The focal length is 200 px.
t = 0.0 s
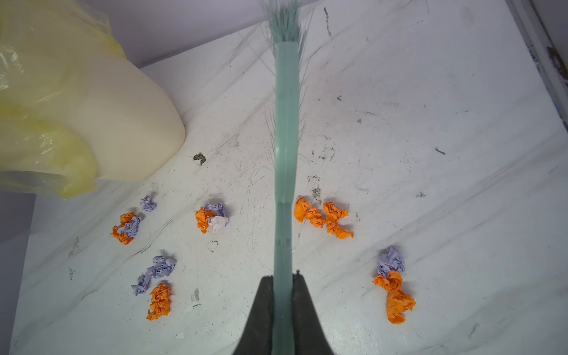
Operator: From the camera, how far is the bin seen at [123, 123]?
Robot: 12.3 inches
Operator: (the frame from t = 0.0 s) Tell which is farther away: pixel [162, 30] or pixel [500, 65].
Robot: pixel [162, 30]
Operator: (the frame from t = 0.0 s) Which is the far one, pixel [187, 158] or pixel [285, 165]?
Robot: pixel [187, 158]
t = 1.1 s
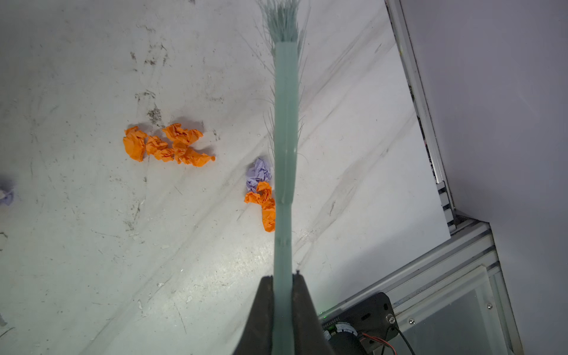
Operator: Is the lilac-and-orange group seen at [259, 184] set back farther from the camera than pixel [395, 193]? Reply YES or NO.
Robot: NO
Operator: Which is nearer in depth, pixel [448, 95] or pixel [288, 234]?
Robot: pixel [288, 234]
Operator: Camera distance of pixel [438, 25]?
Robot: 11.6 inches
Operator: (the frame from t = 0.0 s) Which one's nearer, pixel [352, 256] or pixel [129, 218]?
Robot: pixel [352, 256]
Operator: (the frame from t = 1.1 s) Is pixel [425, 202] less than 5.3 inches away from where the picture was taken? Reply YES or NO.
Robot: NO
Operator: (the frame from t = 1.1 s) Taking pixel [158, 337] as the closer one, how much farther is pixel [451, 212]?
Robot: 3.6 inches
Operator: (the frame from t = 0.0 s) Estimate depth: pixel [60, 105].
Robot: 9.4 inches
